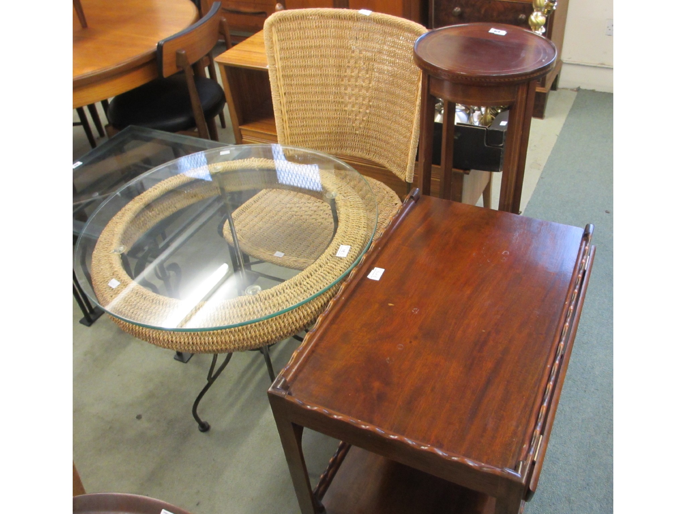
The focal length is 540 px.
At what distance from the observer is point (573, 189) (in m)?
2.33

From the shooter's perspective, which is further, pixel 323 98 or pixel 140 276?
pixel 323 98

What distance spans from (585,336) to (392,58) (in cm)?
107

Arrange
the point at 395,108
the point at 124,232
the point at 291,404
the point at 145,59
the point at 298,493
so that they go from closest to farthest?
the point at 291,404, the point at 298,493, the point at 124,232, the point at 395,108, the point at 145,59

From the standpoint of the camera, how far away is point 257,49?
236 cm

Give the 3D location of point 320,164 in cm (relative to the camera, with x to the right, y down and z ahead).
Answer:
(-7, -28, 161)

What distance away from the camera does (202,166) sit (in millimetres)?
1662

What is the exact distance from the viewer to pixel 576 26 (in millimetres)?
2824

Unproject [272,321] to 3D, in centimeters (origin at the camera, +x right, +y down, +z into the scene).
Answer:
(-16, 14, 119)

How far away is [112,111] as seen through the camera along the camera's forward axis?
2338mm

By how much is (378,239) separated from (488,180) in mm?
1046

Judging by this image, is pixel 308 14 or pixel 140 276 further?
pixel 308 14

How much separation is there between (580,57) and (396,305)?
247cm

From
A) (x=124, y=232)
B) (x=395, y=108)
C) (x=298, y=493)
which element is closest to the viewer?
(x=298, y=493)

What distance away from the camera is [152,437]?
1561 mm

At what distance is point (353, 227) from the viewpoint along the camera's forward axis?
136 cm

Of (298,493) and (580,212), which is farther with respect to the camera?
(580,212)

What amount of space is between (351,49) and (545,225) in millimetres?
888

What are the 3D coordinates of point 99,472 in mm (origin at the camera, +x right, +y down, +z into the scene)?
(-672, 594, 1481)

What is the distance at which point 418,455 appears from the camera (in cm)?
86

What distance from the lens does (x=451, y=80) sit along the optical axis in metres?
1.26

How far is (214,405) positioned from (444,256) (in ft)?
2.87

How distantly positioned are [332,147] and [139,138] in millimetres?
734
